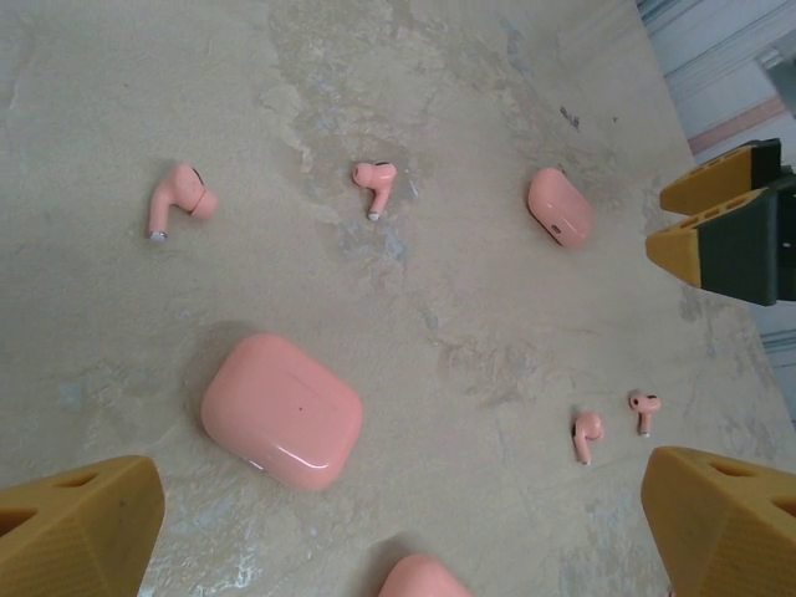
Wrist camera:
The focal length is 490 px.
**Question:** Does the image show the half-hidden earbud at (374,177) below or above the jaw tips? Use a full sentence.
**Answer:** The half-hidden earbud at (374,177) appears above the jaw tips in the image.

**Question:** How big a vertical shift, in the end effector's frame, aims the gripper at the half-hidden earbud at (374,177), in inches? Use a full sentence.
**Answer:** The up/down offset of the half-hidden earbud at (374,177) from the tool axis, in the gripper's own frame, is 0.7in up.

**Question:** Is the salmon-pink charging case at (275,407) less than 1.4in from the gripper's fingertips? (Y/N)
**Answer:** N.

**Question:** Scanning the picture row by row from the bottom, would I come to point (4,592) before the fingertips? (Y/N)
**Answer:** Y.

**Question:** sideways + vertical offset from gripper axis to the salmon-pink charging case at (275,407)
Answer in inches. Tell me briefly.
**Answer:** Shift 1.7in left and 1.6in down.

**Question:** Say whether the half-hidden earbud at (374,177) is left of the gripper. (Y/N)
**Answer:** Y.

